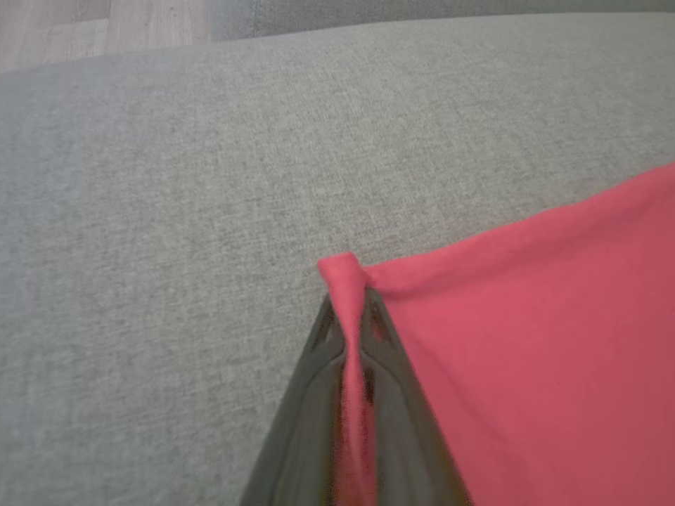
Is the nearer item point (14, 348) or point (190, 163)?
point (14, 348)

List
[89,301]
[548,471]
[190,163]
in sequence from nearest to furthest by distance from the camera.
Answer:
[548,471]
[89,301]
[190,163]

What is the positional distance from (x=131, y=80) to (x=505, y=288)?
181mm

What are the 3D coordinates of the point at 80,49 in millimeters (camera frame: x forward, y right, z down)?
(743, -548, -435)

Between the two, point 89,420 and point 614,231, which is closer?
point 89,420

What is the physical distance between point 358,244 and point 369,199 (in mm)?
19

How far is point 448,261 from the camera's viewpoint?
0.106 m

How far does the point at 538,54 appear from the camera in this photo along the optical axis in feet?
0.549

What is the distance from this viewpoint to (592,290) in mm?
102

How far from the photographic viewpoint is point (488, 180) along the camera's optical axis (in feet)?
0.401

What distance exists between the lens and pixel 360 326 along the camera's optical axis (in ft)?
0.286

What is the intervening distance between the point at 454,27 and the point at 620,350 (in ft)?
0.577

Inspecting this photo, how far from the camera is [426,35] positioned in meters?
0.178

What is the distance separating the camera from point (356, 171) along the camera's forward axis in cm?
12.6

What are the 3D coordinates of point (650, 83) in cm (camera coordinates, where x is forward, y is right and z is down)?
(15.4, 14.9, -8.1)

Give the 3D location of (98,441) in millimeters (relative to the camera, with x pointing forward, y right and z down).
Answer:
(85, -61, 48)

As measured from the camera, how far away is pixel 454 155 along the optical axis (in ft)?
0.424

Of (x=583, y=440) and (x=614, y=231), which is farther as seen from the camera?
(x=614, y=231)

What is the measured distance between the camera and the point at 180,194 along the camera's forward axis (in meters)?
0.122

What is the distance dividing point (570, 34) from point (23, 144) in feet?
0.874

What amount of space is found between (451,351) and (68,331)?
110 mm

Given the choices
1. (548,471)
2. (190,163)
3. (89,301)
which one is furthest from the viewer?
(190,163)

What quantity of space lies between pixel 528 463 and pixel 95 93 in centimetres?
21.3
